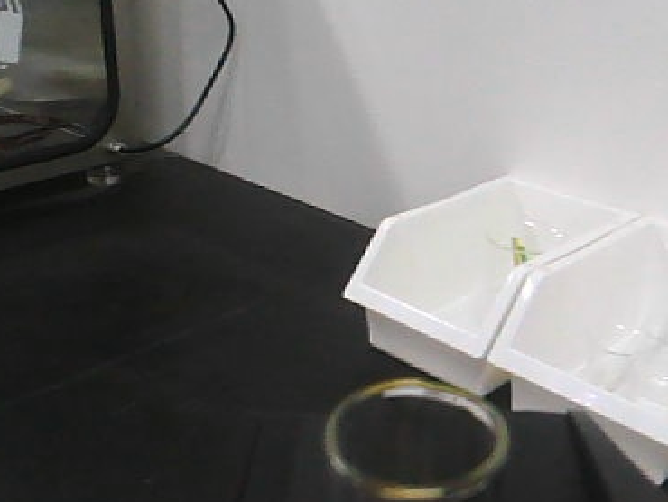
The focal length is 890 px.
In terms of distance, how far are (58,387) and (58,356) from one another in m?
0.053

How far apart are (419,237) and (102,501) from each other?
0.359 m

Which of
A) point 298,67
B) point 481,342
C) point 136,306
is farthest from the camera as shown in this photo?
point 298,67

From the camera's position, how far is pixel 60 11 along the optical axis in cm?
111.4

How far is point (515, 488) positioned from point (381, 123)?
95.5 cm

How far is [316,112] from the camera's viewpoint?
3.642 feet

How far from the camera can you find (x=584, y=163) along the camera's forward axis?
0.853 metres

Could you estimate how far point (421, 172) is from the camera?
101.1cm

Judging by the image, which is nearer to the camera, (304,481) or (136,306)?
(304,481)

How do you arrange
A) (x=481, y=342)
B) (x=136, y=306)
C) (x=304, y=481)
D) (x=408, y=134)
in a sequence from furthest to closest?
(x=408, y=134) > (x=136, y=306) > (x=481, y=342) > (x=304, y=481)

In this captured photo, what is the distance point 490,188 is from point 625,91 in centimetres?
16.5

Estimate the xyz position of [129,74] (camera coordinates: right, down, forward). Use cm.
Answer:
(-26.6, -23.1, 119.5)

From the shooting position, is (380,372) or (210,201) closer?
(380,372)

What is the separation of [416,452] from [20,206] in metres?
1.124

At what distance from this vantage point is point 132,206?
1160 mm

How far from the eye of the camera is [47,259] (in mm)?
1010

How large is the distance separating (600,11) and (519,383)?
0.353 m

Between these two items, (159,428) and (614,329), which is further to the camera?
(614,329)

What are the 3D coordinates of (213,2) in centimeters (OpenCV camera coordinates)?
(-15.7, -32.8, 119.3)

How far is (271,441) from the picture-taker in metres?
0.113

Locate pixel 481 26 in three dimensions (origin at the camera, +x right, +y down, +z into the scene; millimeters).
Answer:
(150, -229, 896)

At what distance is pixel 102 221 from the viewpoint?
111.3 cm

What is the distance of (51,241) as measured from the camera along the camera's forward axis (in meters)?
1.058
